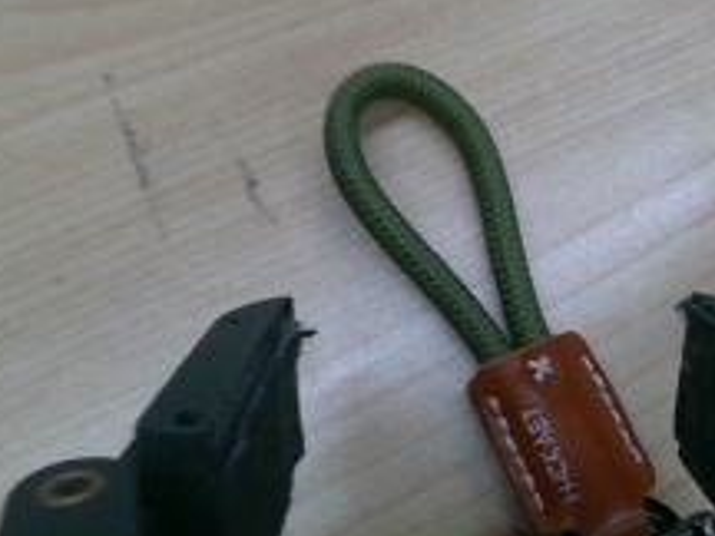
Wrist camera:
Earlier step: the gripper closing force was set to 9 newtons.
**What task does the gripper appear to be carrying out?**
Apparently reaching to grasp a keychain

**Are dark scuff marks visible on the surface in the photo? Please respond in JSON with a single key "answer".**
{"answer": "yes"}

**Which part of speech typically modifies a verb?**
An adverb typically modifies a verb.

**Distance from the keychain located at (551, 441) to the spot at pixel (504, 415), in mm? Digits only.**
10

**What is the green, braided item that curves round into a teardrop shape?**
It is a loop of cord.

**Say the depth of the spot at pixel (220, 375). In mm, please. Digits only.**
80

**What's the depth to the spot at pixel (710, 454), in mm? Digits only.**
89

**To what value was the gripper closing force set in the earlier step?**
9 newtons

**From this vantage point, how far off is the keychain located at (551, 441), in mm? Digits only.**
124

